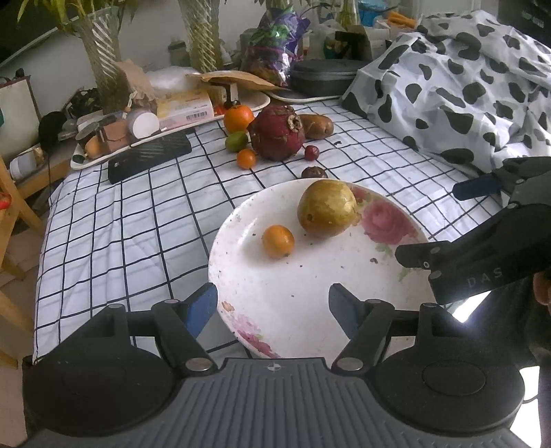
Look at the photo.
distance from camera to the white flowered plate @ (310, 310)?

8 inches

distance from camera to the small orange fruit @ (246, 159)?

13 inches

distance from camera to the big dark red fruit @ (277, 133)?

12 inches

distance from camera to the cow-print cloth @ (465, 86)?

16 inches

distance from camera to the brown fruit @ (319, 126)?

15 inches

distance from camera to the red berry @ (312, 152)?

14 inches

